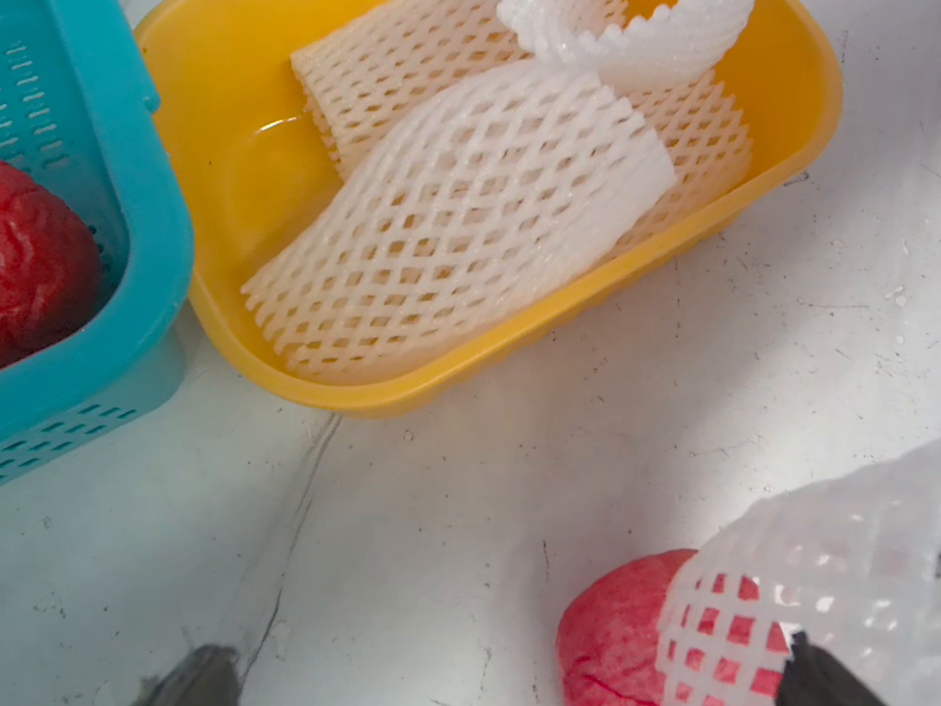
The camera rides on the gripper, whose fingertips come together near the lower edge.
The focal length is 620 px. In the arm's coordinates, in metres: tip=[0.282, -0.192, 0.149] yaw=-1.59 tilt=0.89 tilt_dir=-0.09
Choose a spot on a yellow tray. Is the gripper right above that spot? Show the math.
Yellow tray: at (218, 39)
Going straight down, the gripper lands at: (491, 650)
Error right in the image: about -0.106 m
Error up in the image: about 0.196 m
Image right, in the arm's axes = (cos(yaw), sin(yaw)) = (cos(-1.59), sin(-1.59)) = (-0.019, -1.000)
Image up, in the arm's axes = (-sin(yaw), cos(yaw)) = (1.000, -0.019)
Move = error right * image right + error up * image up = -0.106 * (-0.019, -1.000) + 0.196 * (1.000, -0.019) = (0.198, 0.102) m
Goal = tip + move = (0.282, -0.192) + (0.198, 0.102) = (0.480, -0.090) m
Length of the move = sqrt(0.198^2 + 0.102^2) = 0.223 m
Lined up (within 0.02 m)? 0.223 >= 0.02, so no
